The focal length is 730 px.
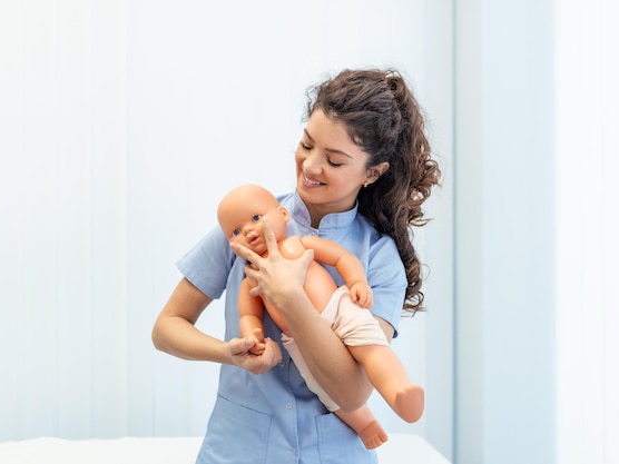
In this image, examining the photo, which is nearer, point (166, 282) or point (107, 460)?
point (107, 460)

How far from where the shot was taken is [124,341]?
9.55 ft

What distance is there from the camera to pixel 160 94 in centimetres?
292

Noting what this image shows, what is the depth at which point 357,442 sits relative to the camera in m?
1.58

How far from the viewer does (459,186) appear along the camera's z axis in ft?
9.75

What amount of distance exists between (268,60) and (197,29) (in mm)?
310

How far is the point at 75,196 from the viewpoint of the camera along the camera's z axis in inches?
114

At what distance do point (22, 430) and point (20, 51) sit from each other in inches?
59.1

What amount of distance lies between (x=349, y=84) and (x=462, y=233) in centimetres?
155

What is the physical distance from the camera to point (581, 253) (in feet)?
7.90

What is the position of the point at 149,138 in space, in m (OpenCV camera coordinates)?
(-0.64, -0.38, 2.91)

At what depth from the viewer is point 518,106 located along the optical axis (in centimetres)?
273

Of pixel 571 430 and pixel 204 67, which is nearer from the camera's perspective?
pixel 571 430

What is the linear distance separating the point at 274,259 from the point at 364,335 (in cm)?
23

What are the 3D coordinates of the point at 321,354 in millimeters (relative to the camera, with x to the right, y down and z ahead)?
(22, 230, 1363)

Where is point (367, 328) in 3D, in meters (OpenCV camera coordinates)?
(0.11, 0.19, 1.41)

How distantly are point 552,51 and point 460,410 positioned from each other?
146cm

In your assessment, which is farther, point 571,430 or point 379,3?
point 379,3

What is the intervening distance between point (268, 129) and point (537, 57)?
1072 millimetres

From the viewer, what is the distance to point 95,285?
289 centimetres

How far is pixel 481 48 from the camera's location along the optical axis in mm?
2751
